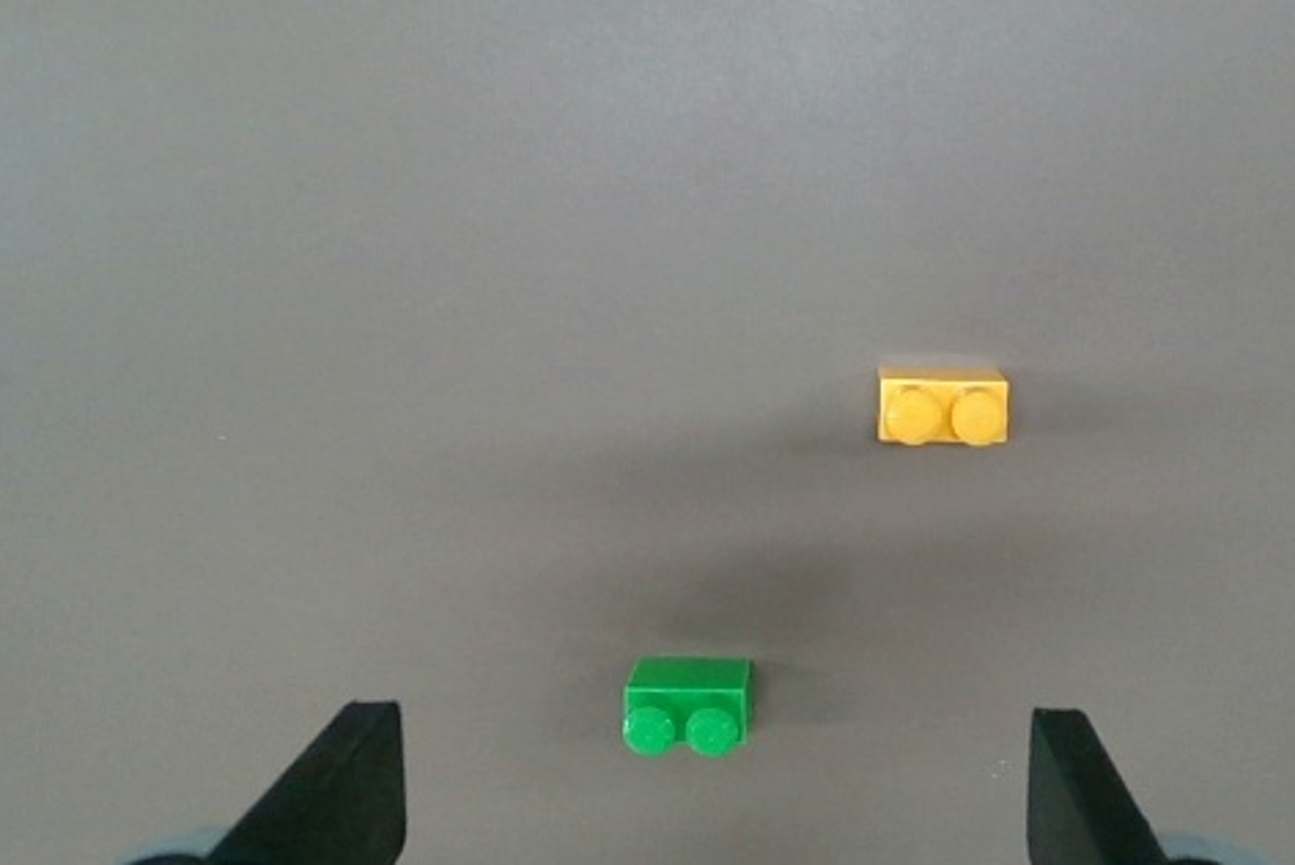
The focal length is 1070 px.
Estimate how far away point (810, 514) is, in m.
0.569
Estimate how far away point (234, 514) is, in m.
0.581
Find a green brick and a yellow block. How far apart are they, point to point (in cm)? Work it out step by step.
Green brick: at (690, 701), depth ≈ 54.4 cm
Yellow block: at (923, 402), depth ≈ 51.3 cm
Gap in the image plane ≈ 19.4 cm
Depth gap = 54.4 - 51.3 = 3.1 cm
Straight-line distance = √(gap in the image plane² + depth gap²) = √(19.4² + 3.1²) = 19.6 cm
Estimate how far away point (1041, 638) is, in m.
0.574
